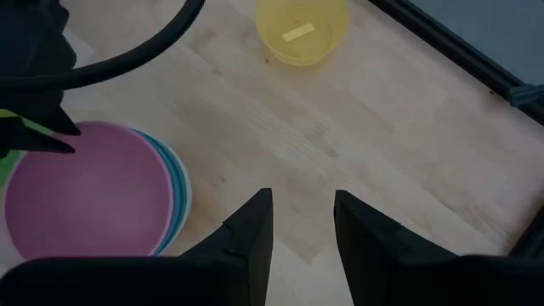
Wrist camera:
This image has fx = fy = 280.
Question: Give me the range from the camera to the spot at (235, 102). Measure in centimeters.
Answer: The camera is 38.4 centimeters from the spot at (235, 102).

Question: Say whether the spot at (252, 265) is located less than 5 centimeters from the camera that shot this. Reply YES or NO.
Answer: NO.

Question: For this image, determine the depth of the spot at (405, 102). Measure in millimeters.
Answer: Estimated at 380 millimeters.

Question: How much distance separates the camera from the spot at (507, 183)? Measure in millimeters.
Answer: I'd say 366 millimeters.

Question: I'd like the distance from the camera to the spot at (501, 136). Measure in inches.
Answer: Close to 14.7 inches.

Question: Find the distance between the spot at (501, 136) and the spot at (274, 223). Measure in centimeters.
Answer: Straight line: 33.1 centimeters.

